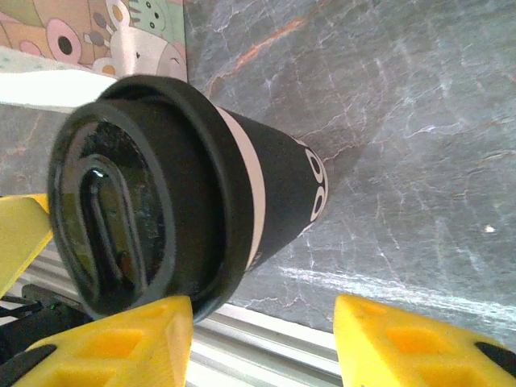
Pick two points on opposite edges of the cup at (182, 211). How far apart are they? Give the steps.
True size ≈ 7.1 cm
Opposite edges: (87, 104), (241, 277)
Size in the image = sqrt((241 - 87)^2 + (277 - 104)^2) = 232 px
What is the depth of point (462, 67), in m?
0.149
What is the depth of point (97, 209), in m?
0.109
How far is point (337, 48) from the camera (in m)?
0.179
